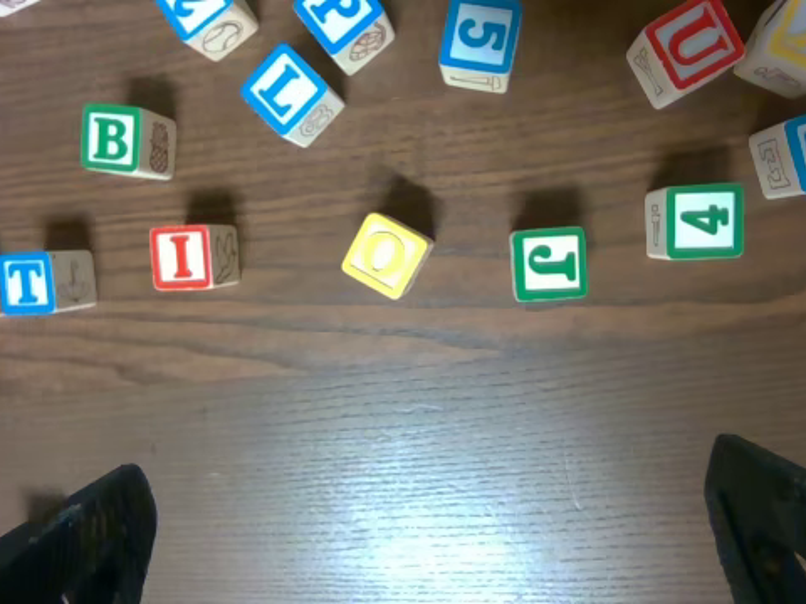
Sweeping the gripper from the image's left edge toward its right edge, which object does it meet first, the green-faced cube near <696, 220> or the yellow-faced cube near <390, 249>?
the yellow-faced cube
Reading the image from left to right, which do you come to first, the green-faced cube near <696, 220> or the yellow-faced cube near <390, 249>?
the yellow-faced cube
